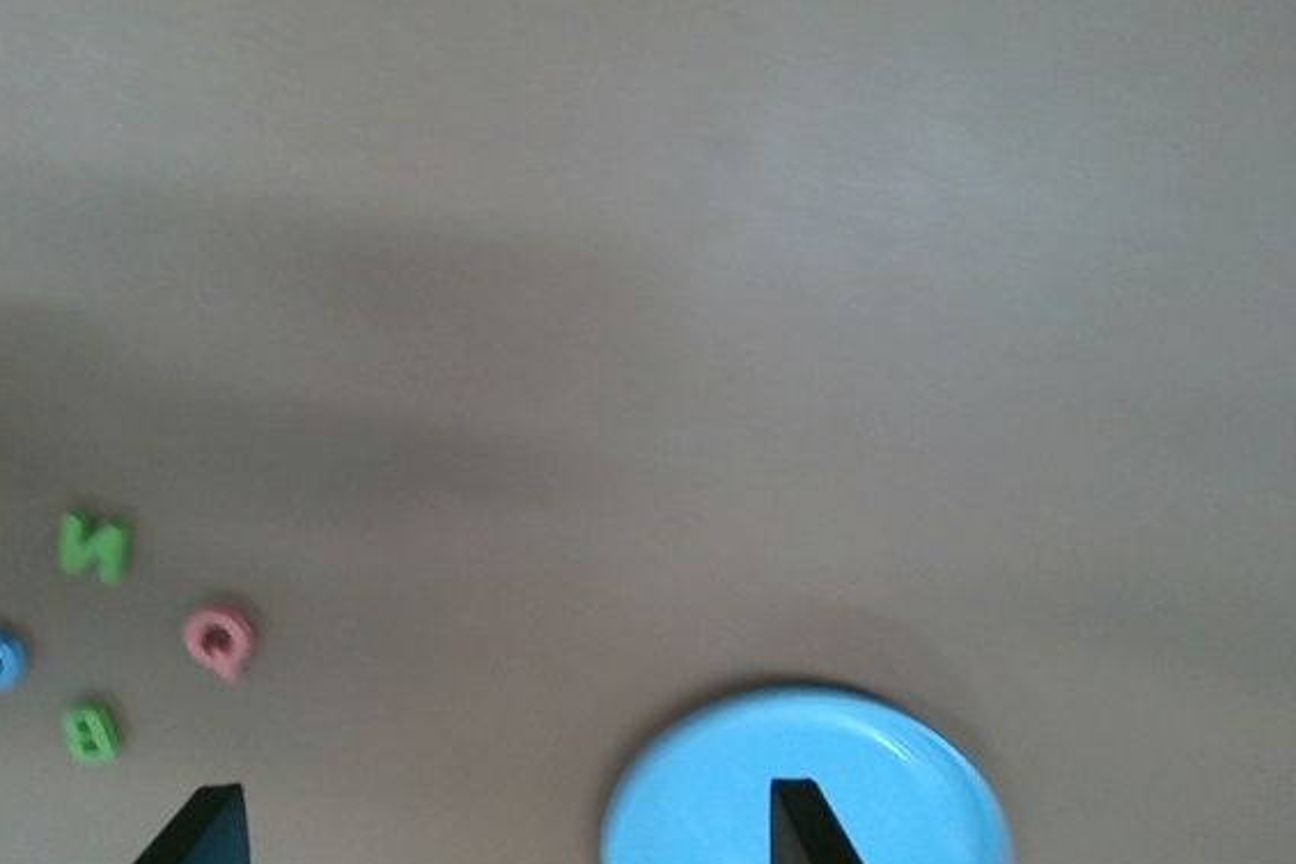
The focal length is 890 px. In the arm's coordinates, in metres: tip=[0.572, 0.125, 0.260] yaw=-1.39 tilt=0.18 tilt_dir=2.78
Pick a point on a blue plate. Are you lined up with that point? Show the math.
Blue plate: at (686, 828)
Spot straight below the gripper: (590, 453)
Error right in the image: about 0.051 m
Error up in the image: about -0.200 m
Image right, in the arm's axes = (cos(yaw), sin(yaw)) = (cos(-1.39), sin(-1.39)) = (0.180, -0.984)
Image up, in the arm's axes = (-sin(yaw), cos(yaw)) = (0.984, 0.180)
Move = error right * image right + error up * image up = 0.051 * (0.180, -0.984) + (-0.200) * (0.984, 0.180) = (-0.188, -0.086) m
New position = tip + move = (0.572, 0.125) + (-0.188, -0.086) = (0.384, 0.039) m
Length of the move = sqrt((-0.188)^2 + (-0.086)^2) = 0.207 m
Lined up (within 0.02 m)? 0.207 >= 0.02, so no
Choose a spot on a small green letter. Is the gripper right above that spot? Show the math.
Small green letter: at (90, 542)
Spot straight below the gripper: (590, 453)
Error right in the image: about -0.249 m
Error up in the image: about -0.046 m
Image right, in the arm's axes = (cos(yaw), sin(yaw)) = (cos(-1.39), sin(-1.39)) = (0.180, -0.984)
Image up, in the arm's axes = (-sin(yaw), cos(yaw)) = (0.984, 0.180)
Move = error right * image right + error up * image up = -0.249 * (0.180, -0.984) + (-0.046) * (0.984, 0.180) = (-0.090, 0.237) m
New position = tip + move = (0.572, 0.125) + (-0.090, 0.237) = (0.482, 0.362) m
Length of the move = sqrt((-0.090)^2 + 0.237^2) = 0.254 m
Lined up (within 0.02 m)? 0.254 >= 0.02, so no
